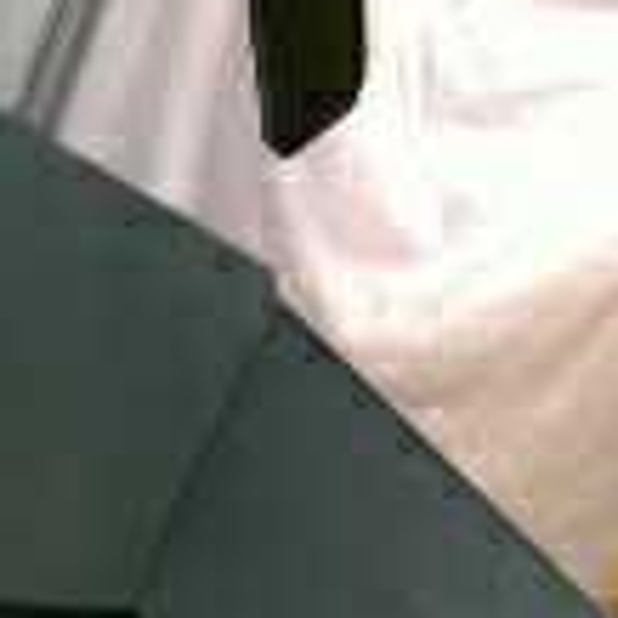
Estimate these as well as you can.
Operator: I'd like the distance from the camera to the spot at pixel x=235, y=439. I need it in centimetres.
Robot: 60.1
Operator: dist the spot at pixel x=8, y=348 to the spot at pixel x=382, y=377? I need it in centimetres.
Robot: 27.4
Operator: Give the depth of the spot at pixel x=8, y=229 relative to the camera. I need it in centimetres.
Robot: 51.1
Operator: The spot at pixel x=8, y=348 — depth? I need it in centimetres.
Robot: 49.5
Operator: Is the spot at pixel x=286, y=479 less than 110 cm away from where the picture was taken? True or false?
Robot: True
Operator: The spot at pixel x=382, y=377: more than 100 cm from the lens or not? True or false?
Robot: False
